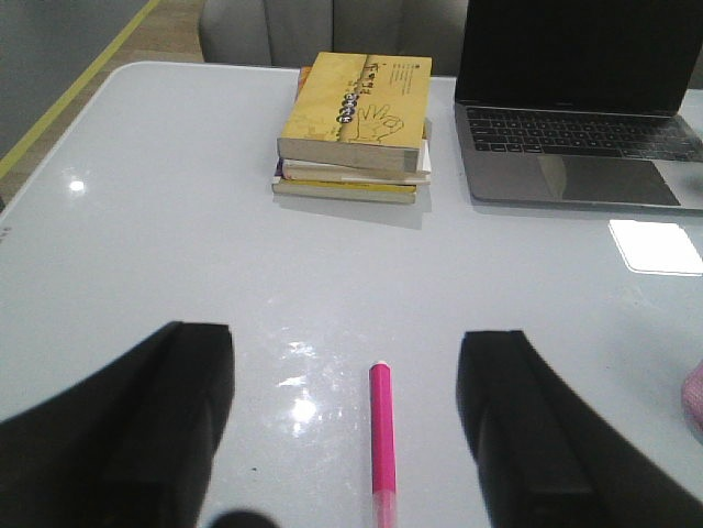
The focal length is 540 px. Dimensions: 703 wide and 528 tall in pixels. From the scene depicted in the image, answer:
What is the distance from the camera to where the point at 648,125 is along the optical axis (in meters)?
0.70

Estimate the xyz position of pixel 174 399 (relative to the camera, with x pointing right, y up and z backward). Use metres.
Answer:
(-0.029, -0.026, -0.088)

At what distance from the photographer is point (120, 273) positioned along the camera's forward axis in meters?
0.48

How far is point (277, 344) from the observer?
434mm

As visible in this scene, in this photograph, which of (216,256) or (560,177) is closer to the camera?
(216,256)

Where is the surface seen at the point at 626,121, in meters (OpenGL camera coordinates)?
(0.355, 0.153, -0.704)

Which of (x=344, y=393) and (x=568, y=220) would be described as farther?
(x=568, y=220)

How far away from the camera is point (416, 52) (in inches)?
39.66

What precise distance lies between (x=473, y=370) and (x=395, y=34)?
1.01 m

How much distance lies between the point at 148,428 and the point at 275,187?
1.644 feet

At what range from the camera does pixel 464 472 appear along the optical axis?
36.3 centimetres

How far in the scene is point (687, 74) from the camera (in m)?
0.70

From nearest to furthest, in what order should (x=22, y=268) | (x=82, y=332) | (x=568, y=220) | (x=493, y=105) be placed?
(x=82, y=332) → (x=22, y=268) → (x=568, y=220) → (x=493, y=105)

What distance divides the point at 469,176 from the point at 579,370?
0.822ft

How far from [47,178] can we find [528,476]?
0.62 meters

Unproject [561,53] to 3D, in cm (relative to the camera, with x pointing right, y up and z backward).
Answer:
(26.6, 23.6, -68.9)

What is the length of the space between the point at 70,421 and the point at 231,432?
325mm

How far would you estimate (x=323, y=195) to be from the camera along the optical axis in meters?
0.57

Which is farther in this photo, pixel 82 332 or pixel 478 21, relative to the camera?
pixel 478 21

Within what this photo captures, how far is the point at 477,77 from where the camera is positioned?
70.8 cm

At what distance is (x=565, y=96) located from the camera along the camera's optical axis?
71.9cm

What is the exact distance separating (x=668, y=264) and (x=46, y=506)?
571mm

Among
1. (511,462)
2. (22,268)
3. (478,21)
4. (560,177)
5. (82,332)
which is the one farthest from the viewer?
(478,21)
